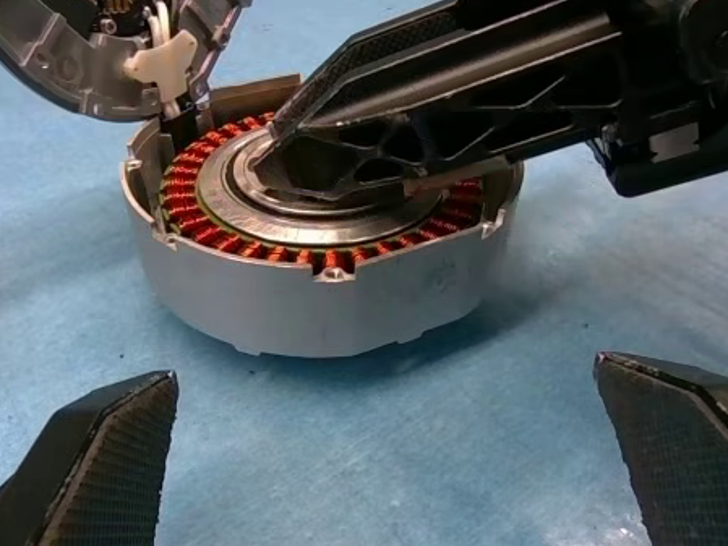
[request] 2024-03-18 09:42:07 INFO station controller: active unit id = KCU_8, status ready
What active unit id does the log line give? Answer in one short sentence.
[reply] The active unit id is KCU_8.
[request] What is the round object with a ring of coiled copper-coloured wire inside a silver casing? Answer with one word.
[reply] Motor
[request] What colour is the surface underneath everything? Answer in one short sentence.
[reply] The surface is blue.
[request] Checking: how far is the spot located at (294, 295) from the point at (101, 290)?
[reply] Measured in 3D, the distance from the spot located at (294, 295) to the point at (101, 290) is 7.7 cm.
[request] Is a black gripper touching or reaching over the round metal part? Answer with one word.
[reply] Yes
